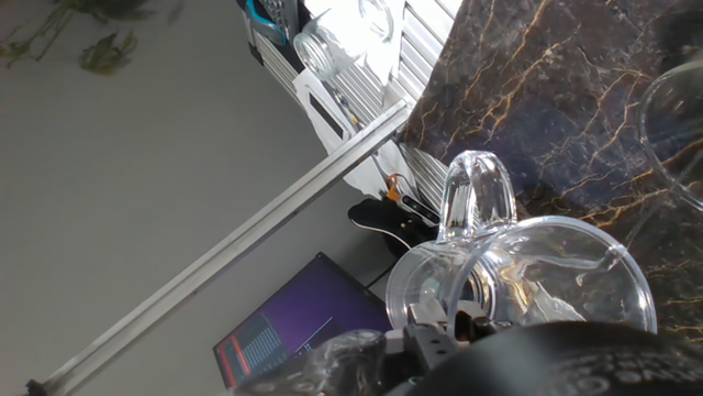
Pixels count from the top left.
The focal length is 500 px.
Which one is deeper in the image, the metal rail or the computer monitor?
the computer monitor

